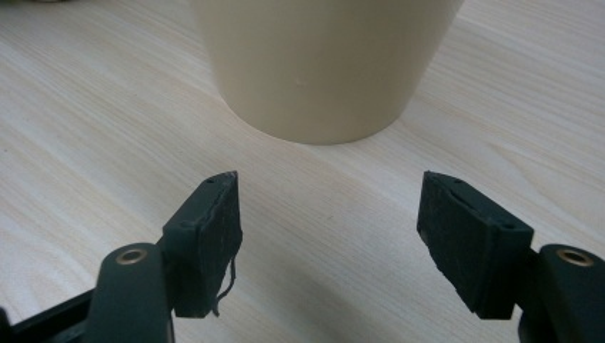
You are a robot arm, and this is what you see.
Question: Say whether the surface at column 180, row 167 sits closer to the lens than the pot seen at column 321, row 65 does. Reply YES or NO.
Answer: NO

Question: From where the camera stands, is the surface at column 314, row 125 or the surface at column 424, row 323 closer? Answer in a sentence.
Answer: Weighing the surface at column 314, row 125 against the surface at column 424, row 323 for camera distance, the nearer is the surface at column 424, row 323.

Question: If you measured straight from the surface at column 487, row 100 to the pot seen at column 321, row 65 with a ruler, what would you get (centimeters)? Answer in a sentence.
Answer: Between the surface at column 487, row 100 and the pot seen at column 321, row 65, the distance is 13.7 cm.

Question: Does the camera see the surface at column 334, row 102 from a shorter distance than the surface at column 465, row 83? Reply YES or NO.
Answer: YES

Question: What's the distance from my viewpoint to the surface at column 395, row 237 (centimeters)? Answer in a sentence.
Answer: The surface at column 395, row 237 is at a depth of 15.3 cm.

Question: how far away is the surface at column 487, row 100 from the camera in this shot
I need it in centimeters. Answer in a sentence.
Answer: The surface at column 487, row 100 is at a depth of 20.5 cm.

